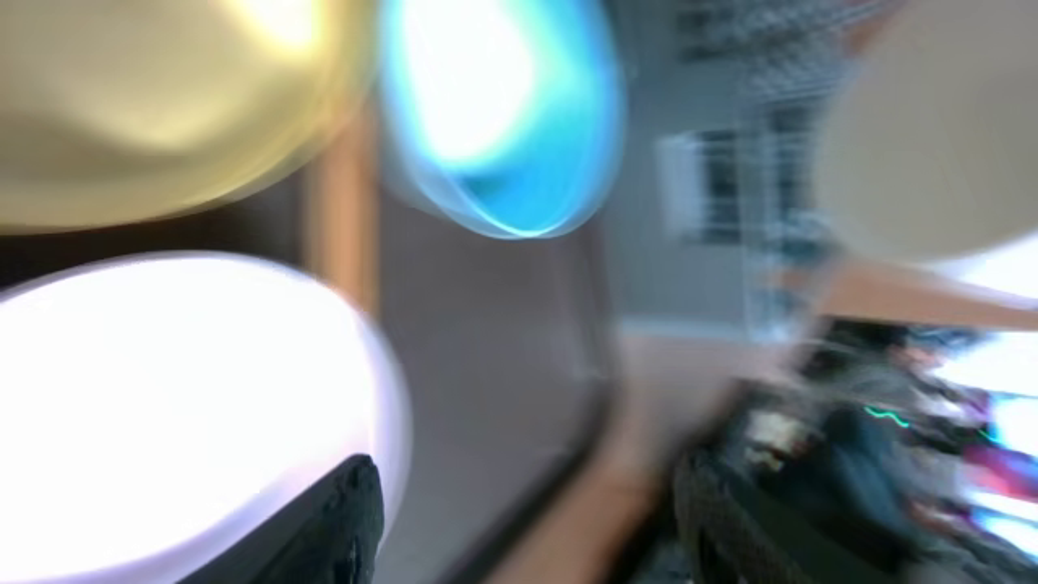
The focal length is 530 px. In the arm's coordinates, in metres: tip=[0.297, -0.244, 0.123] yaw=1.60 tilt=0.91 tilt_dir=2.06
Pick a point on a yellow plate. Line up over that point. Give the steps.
Yellow plate: at (174, 98)
Where the gripper would land: (239, 366)
Offset right in the picture ≈ -0.016 m
Offset up in the picture ≈ 0.085 m
Picture right, in the arm's axes = (cos(yaw), sin(yaw)) = (cos(1.60), sin(1.60)) = (-0.029, 1.000)
Picture up, in the arm's axes = (-sin(yaw), cos(yaw)) = (-1.000, -0.029)
Move = offset right * picture right + offset up * picture up = -0.016 * (-0.029, 1.000) + 0.085 * (-1.000, -0.029) = (-0.085, -0.018) m
Target = tip + move = (0.297, -0.244) + (-0.085, -0.018) = (0.212, -0.262) m
Distance to move = sqrt((-0.085)^2 + (-0.018)^2) = 0.087 m
Already lined up (within 0.02 m)? 0.087 >= 0.02, so no
